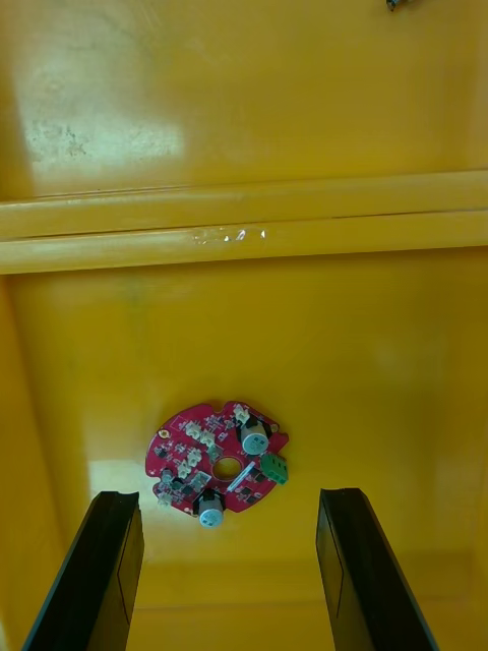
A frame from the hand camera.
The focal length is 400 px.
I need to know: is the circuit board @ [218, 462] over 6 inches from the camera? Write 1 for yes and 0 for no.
1
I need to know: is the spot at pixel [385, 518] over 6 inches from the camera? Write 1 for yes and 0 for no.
1
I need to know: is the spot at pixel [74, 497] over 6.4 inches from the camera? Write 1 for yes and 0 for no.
1
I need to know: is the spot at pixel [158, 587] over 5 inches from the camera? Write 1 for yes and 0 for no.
1
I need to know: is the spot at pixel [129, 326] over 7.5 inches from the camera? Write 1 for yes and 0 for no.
1
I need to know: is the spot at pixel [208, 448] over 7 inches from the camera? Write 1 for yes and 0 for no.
1
